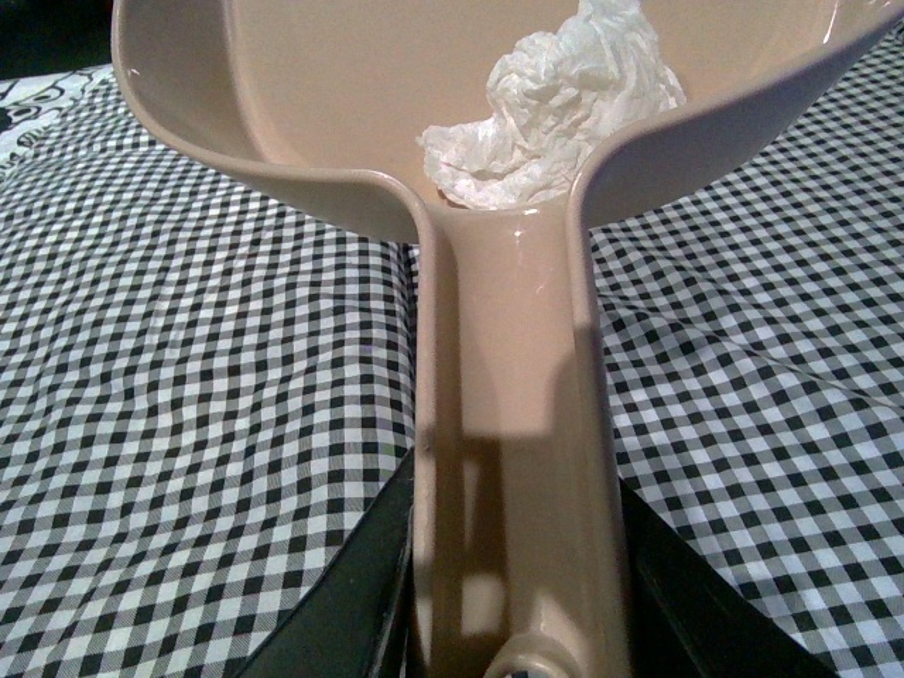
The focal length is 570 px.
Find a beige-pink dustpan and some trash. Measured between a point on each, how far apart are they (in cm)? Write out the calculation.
Beige-pink dustpan: at (311, 84), depth ≈ 20.3 cm
Trash: at (560, 106), depth ≈ 15.7 cm
Gap in the image plane ≈ 8.6 cm
Depth gap = 20.3 - 15.7 = 4.6 cm
Distance = sqrt(gap in the image plane^2 + depth gap^2) = sqrt(8.6^2 + 4.6^2) = 9.8 cm
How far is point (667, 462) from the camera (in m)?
0.40
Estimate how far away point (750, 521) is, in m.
0.36
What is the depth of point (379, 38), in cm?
20.1
